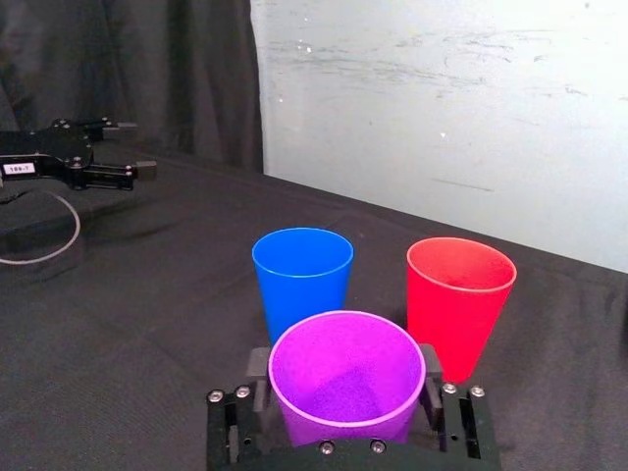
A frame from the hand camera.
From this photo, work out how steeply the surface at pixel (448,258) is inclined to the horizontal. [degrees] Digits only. 88
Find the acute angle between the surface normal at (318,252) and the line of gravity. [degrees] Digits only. 87
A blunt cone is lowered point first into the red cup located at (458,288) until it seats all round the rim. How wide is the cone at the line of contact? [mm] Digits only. 62
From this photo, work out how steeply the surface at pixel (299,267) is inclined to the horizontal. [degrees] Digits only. 89
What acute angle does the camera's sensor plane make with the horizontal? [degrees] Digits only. 63
